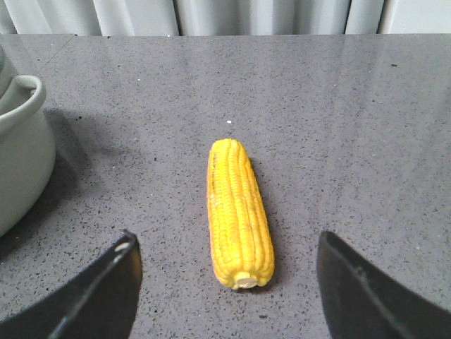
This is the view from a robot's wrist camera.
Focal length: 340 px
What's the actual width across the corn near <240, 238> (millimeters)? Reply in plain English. About 48 mm, judging by the image.
